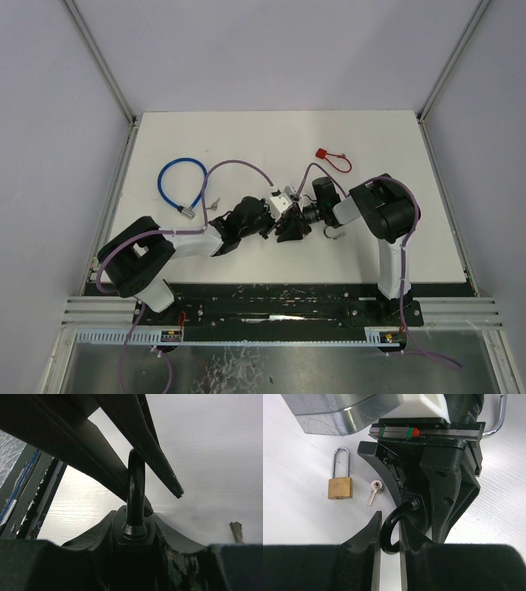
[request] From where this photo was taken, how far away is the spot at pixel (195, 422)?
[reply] 184 millimetres.
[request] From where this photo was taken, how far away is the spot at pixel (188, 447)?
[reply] 171 millimetres.
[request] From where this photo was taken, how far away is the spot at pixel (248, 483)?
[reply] 129 millimetres.
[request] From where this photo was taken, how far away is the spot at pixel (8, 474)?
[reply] 328 millimetres.
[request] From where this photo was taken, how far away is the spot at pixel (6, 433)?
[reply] 473 millimetres.
